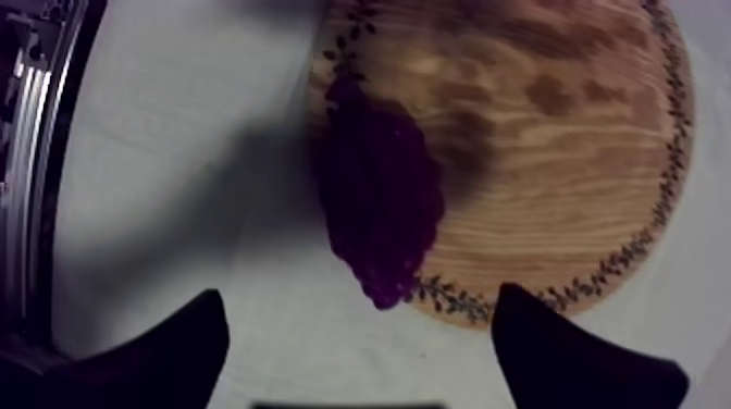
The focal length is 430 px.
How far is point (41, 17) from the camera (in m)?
0.188
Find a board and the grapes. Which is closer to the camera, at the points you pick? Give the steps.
Board: pixel (565, 141), depth: about 26.5 cm
Grapes: pixel (381, 207), depth: about 20.7 cm
Compare the depths: 20.7 < 26.5
Closer: grapes
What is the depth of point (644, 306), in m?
0.317
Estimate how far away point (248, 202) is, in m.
0.247
